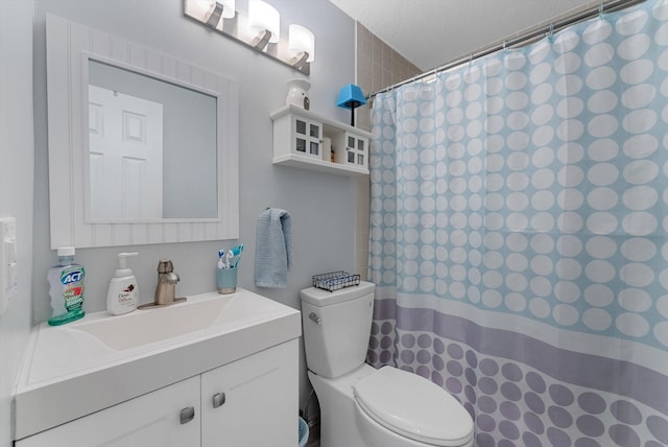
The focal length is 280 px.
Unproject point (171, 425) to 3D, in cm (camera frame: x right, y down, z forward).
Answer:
(-37, 46, 64)

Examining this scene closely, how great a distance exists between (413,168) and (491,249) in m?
0.55

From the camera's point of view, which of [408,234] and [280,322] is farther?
[408,234]

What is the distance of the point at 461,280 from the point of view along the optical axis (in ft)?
4.42

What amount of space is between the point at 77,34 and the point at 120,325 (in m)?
0.87

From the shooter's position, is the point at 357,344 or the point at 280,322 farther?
the point at 357,344

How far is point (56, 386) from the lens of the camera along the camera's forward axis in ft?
1.64

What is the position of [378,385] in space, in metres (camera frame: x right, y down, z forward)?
(0.18, 0.67, 1.17)

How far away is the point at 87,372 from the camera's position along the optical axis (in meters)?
0.53

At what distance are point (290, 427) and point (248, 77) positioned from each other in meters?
1.32

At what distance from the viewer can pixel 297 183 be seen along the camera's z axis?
1.38m

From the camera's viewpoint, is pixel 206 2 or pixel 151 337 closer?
pixel 151 337

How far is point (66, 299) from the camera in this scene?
780 millimetres

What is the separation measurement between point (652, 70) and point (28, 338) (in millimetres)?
1950

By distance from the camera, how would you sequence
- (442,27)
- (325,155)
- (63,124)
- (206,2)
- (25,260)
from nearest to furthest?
(25,260) → (63,124) → (206,2) → (325,155) → (442,27)

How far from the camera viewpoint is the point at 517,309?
1.19m

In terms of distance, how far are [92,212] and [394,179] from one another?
4.45ft

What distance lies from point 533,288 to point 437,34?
1583mm

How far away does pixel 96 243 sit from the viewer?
858 millimetres

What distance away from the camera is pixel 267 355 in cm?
80

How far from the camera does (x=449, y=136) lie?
1.37m

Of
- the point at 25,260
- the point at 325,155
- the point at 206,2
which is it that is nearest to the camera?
the point at 25,260

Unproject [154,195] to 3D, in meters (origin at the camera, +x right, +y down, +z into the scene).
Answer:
(-0.62, -0.10, 0.98)
